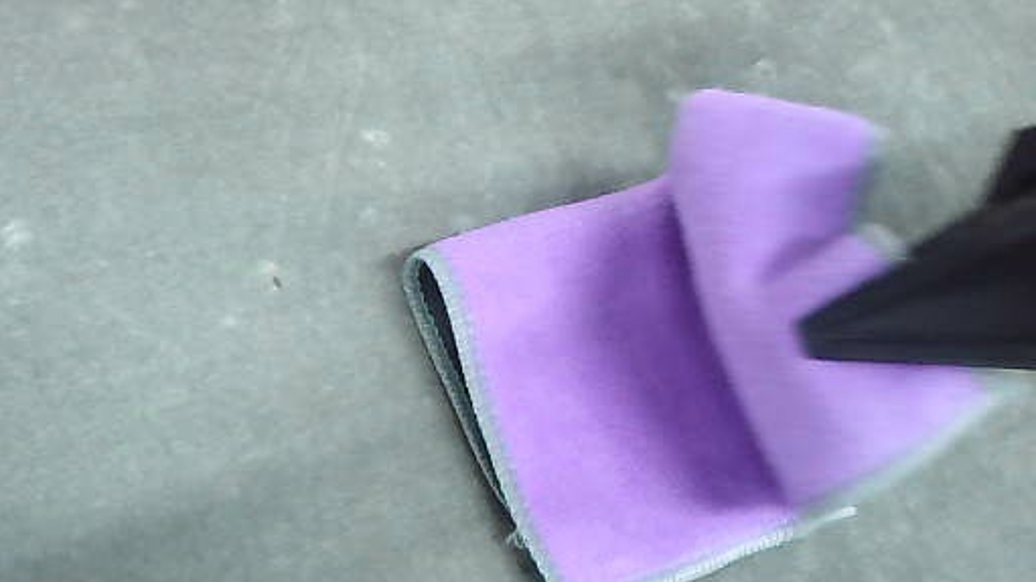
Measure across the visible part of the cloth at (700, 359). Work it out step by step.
Real size ~ 13.2 cm
Edge pixels: (623, 191), (784, 539)
Size in pixels = sqrt((784 - 623)**2 + (539 - 191)**2) = 383 px
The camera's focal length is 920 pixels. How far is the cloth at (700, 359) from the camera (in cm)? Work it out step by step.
Depth = focal length * real size / size in pixels = 920 * 13.2 / 383 = 31.7 cm
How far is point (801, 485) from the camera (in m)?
0.237
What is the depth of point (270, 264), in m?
0.308
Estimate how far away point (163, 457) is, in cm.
27.9
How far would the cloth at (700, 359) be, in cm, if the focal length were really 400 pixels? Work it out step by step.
Depth = focal length * real size / size in pixels = 400 * 13.2 / 383 = 13.8 cm
